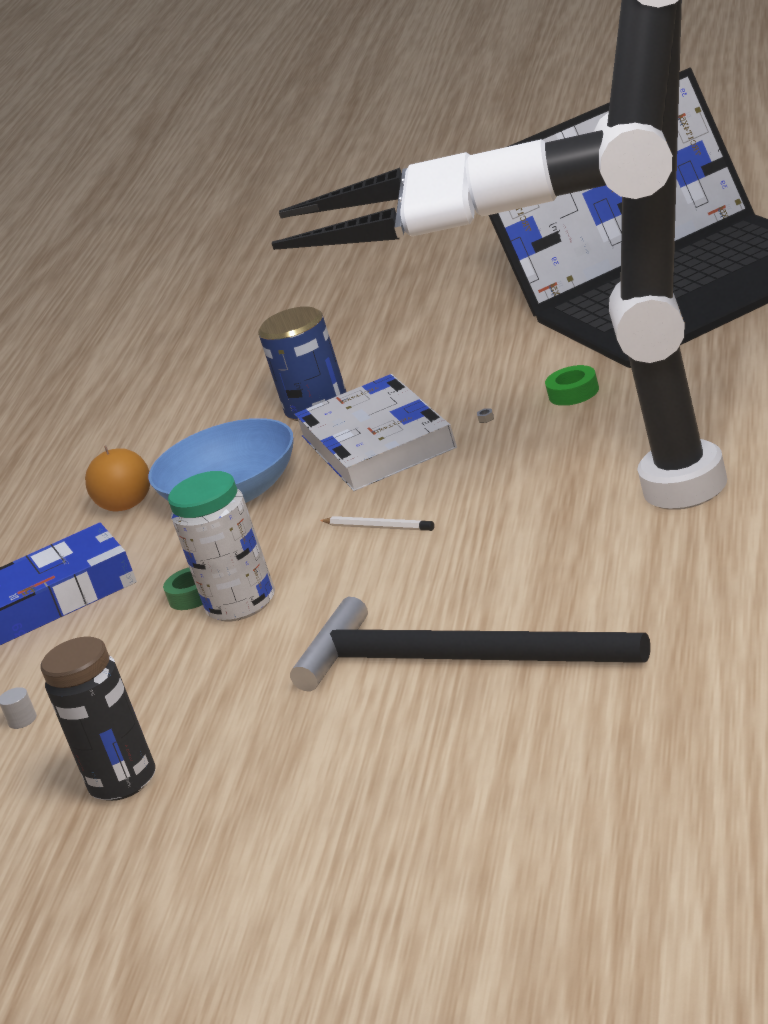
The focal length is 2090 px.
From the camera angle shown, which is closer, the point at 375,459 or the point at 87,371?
the point at 375,459

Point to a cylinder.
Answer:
(17,708)

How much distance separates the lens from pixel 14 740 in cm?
190.3

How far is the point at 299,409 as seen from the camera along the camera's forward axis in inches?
91.50

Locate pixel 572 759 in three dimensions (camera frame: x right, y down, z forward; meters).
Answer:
(0.148, 0.195, 1.647)

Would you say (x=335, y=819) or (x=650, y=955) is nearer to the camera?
(x=650, y=955)

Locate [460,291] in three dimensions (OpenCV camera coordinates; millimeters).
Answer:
(93, -268, 2542)

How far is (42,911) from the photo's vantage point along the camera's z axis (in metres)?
1.662

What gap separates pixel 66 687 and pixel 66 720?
3.3 cm

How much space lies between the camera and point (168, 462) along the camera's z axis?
225.2cm

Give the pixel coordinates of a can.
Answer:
(301, 359)

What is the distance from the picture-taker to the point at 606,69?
314.1cm

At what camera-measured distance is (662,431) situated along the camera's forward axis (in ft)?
6.296

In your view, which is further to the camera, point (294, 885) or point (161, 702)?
point (161, 702)

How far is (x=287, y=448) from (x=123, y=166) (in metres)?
1.337

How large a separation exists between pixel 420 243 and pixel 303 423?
1.767ft

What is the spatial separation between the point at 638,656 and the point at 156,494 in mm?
728

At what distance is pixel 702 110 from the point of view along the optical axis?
2.463 metres

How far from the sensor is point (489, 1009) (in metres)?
1.424
